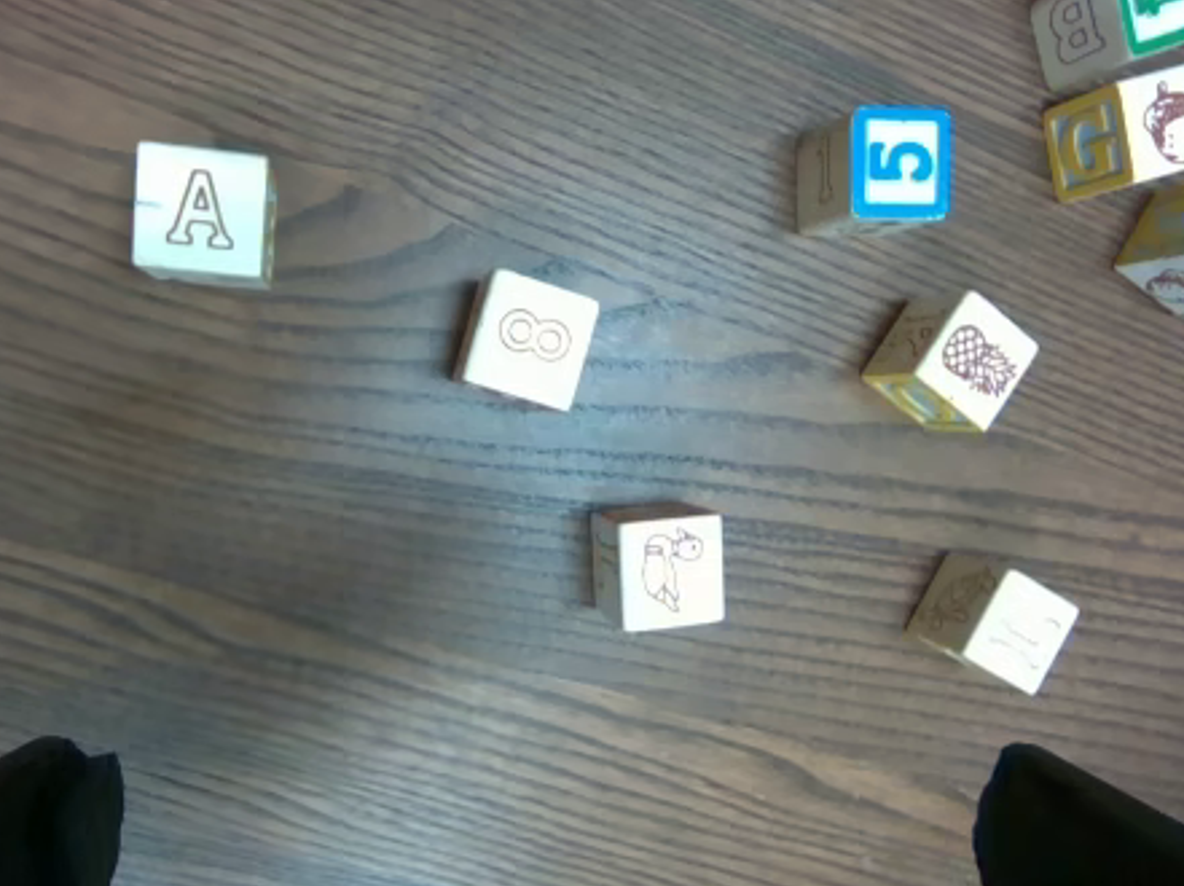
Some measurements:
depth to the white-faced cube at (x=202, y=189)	0.208 m
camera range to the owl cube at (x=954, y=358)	0.250 m
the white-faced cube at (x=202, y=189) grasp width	0.032 m
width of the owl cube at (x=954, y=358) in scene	0.039 m
